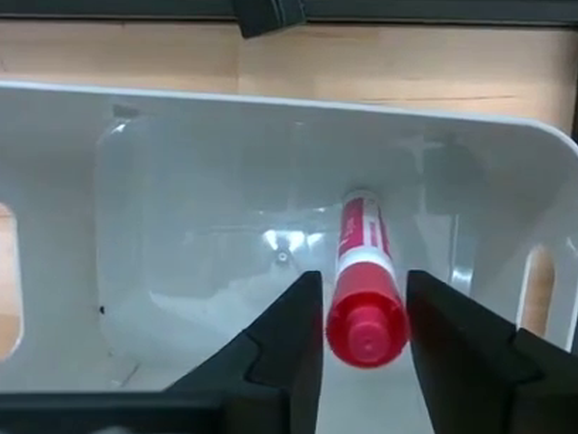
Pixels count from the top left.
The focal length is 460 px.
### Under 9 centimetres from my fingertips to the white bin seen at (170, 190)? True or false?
false

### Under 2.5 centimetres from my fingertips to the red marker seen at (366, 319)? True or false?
true

